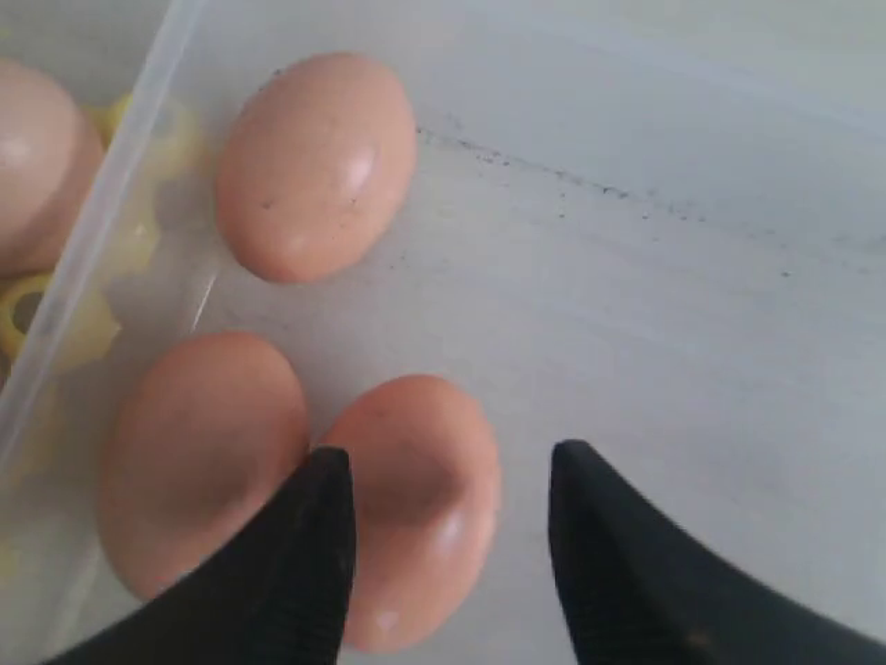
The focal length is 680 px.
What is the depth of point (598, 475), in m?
0.101
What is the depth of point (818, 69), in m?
0.214
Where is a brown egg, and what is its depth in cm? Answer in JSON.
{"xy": [319, 158], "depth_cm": 15.3}
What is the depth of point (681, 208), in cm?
19.9
